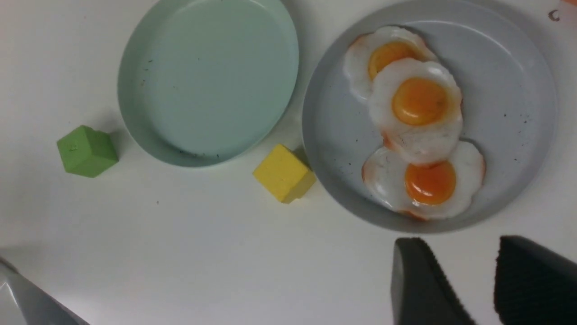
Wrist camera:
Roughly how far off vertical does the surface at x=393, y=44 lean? 73 deg
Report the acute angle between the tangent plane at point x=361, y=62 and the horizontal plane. 9 deg
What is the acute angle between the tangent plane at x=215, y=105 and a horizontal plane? 1 deg
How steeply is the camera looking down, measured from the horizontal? 69 deg
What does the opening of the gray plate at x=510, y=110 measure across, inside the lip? 7.2 inches
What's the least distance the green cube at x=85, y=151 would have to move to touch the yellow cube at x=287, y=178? 6.2 inches
